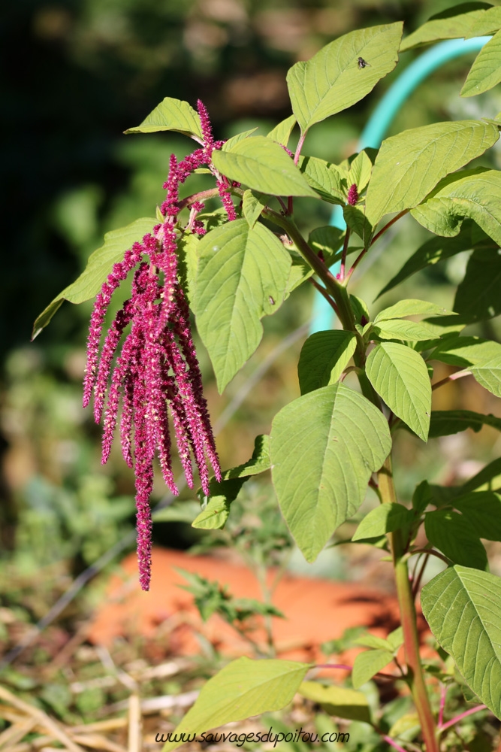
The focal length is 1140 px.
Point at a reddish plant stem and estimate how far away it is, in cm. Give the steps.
Pixel: (374, 241)
Edge pixels: (346, 280), (404, 209)
Apparent size = √((404 − 346)² + (280 − 209)²) = 92 px
Real size ≈ 6.7 cm
Distance from the camera = focal length × real size ÷ apparent size = 1140 × 6.7 ÷ 92 = 83.0 cm
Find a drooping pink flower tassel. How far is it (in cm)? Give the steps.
Pixel: (155, 354)
Edge pixels: (143, 587), (200, 102)
Apparent size = √((200 − 143)² + (587 − 102)²) = 488 px
Real size ≈ 32.5 cm
Distance from the camera = focal length × real size ÷ apparent size = 1140 × 32.5 ÷ 488 = 75.9 cm
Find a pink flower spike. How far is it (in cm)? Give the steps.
Pixel: (206, 128)
Edge pixels: (200, 99), (209, 157)
Apparent size = √((209 − 200)² + (157 − 99)²) = 59 px
Real size ≈ 3.9 cm
Distance from the camera = focal length × real size ÷ apparent size = 1140 × 3.9 ÷ 59 = 75.4 cm
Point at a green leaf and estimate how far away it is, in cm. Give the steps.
Pixel: (324, 460)
Edge pixels: (305, 556), (344, 385)
Apparent size = √((344 − 305)² + (556 − 385)²) = 175 px
Real size ≈ 11.7 cm
Distance from the camera = focal length × real size ÷ apparent size = 1140 × 11.7 ÷ 175 = 76.2 cm
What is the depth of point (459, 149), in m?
0.779
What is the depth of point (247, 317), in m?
0.726
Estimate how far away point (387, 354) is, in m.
0.806
